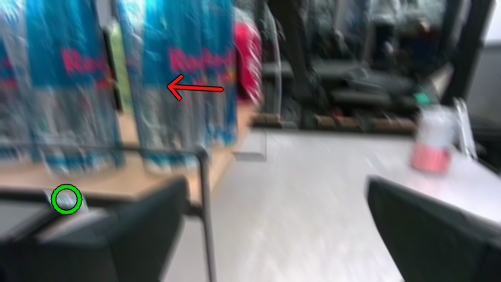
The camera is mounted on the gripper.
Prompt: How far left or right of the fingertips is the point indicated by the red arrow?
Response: left: 0.062 m

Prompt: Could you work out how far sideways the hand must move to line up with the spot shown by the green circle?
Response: left: 0.131 m

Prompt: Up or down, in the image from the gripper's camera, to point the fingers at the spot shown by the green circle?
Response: down

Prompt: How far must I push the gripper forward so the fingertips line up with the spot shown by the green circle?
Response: 0.043 m

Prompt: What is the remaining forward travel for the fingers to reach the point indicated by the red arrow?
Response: 0.061 m

